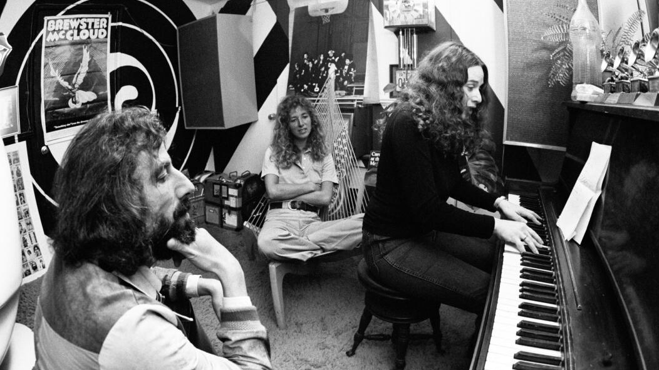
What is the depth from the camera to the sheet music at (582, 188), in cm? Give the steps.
Opposite edges: (604, 144), (565, 240)
True span across the view: about 37.0 cm
Span in the image = sqrt((604 - 565)^2 + (240 - 144)^2) = 104 px
Focal length: about 450 px
Distance = focal length * true span / span in the image = 450 * 37.0 / 104 = 160.1 cm
